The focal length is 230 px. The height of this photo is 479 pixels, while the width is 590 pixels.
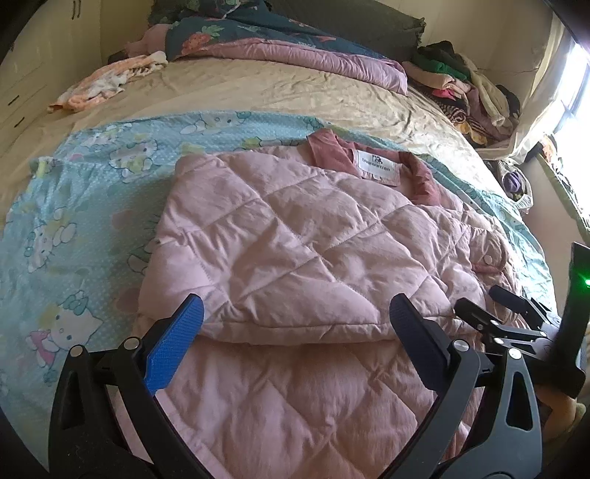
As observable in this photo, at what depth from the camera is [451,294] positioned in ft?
0.58

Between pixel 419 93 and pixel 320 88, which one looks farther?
pixel 419 93

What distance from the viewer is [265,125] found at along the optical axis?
381 millimetres

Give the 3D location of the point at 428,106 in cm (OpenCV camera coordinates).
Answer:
(70.5, -67.8, 90.5)

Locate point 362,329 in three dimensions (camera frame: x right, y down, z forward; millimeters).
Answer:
(45, 63, 137)

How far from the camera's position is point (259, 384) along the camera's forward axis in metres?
0.14

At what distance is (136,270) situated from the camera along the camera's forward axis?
193 mm

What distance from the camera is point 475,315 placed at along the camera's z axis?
0.14m

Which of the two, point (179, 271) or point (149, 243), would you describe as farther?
point (149, 243)

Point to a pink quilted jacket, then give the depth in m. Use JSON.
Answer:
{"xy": [295, 251], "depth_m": 0.173}

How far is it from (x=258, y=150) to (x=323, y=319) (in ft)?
0.81

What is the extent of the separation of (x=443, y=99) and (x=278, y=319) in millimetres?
1716

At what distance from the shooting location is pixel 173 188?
0.20m

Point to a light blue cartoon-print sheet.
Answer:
(74,206)

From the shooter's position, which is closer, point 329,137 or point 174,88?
point 329,137

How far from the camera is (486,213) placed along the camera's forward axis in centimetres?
41.6

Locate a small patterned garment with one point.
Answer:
(107, 81)

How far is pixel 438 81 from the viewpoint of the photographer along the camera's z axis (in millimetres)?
1040

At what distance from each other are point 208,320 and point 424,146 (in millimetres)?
670

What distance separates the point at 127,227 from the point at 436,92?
1770mm
